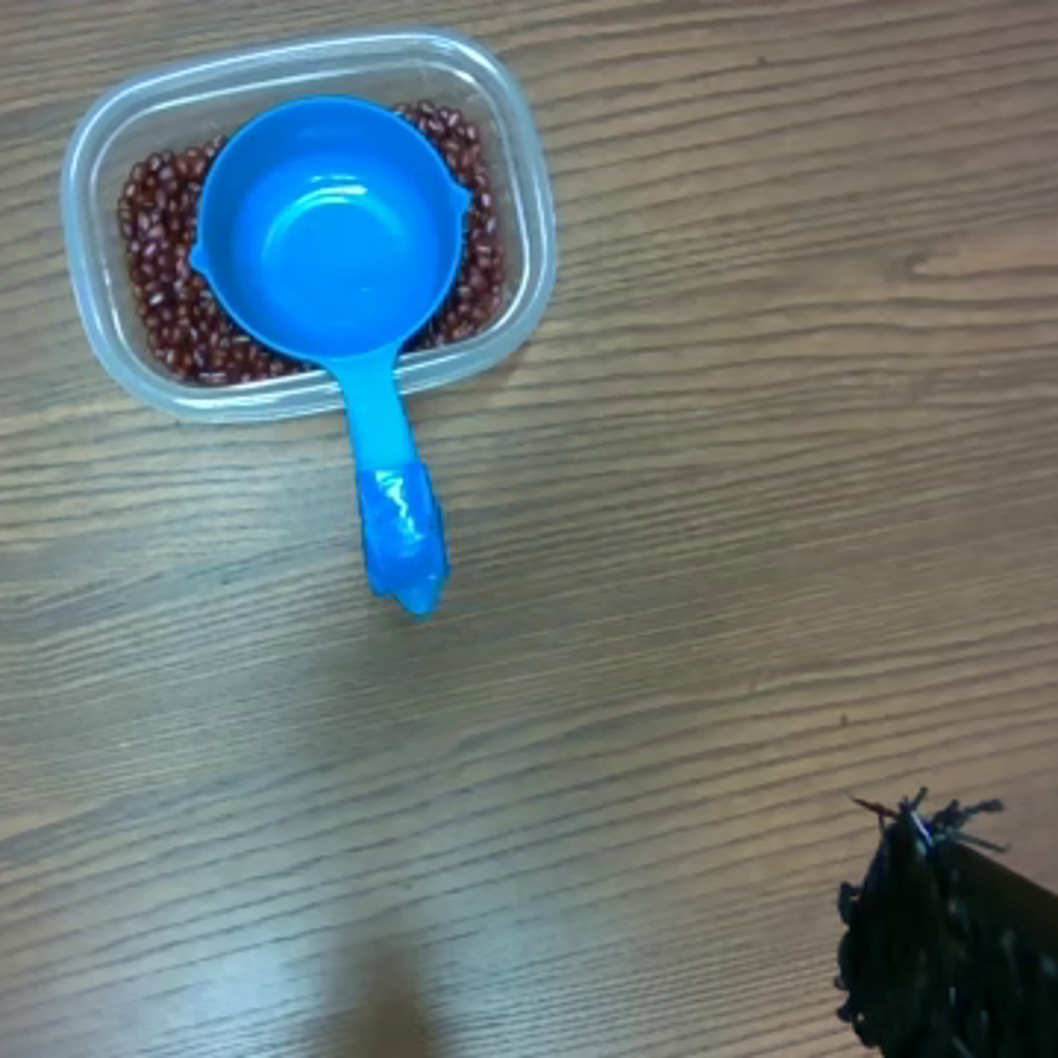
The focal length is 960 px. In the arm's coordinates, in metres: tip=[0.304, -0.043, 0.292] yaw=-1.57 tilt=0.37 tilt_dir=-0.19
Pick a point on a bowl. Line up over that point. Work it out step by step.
Bowl: at (189, 104)
Spot straight below the gripper: (355, 562)
Gap right in the picture ≈ -0.057 m
Gap up in the picture ≈ 0.161 m
Picture right, in the arm's axes = (cos(yaw), sin(yaw)) = (cos(-1.57), sin(-1.57)) = (0.001, -1.000)
Picture up, in the arm's axes = (-sin(yaw), cos(yaw)) = (1.000, 0.001)
Move = gap right * picture right + gap up * picture up = -0.057 * (0.001, -1.000) + 0.161 * (1.000, 0.001) = (0.161, 0.057) m
New position = tip + move = (0.304, -0.043) + (0.161, 0.057) = (0.465, 0.014) m
Distance to move = sqrt(0.161^2 + 0.057^2) = 0.171 m
Lined up before the move (within 0.02 m)? 0.171 >= 0.02, so no
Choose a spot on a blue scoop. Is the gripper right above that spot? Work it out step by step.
Blue scoop: at (333, 201)
Spot straight below the gripper: (355, 562)
Gap right in the picture ≈ -0.009 m
Gap up in the picture ≈ 0.137 m
Picture right, in the arm's axes = (cos(yaw), sin(yaw)) = (cos(-1.57), sin(-1.57)) = (0.001, -1.000)
Picture up, in the arm's axes = (-sin(yaw), cos(yaw)) = (1.000, 0.001)
Move = gap right * picture right + gap up * picture up = -0.009 * (0.001, -1.000) + 0.137 * (1.000, 0.001) = (0.137, 0.009) m
New position = tip + move = (0.304, -0.043) + (0.137, 0.009) = (0.441, -0.034) m
Distance to move = sqrt(0.137^2 + 0.009^2) = 0.137 m
Lined up (within 0.02 m)? 0.137 >= 0.02, so no
